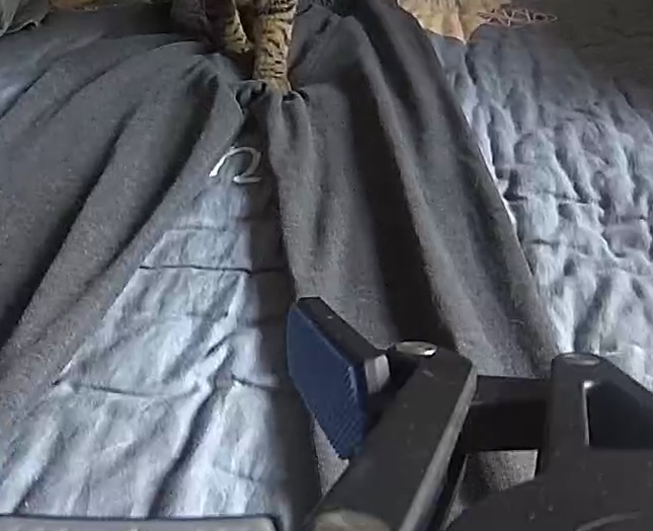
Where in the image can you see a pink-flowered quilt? There isn't a pink-flowered quilt in this view.
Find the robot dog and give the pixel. I can't spot any robot dog.
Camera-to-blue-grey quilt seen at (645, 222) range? 531 mm.
